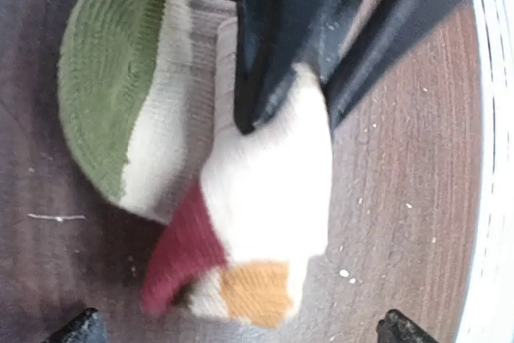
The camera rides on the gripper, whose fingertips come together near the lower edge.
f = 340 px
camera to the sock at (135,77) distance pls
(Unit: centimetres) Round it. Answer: 10 cm
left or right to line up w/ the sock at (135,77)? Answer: left
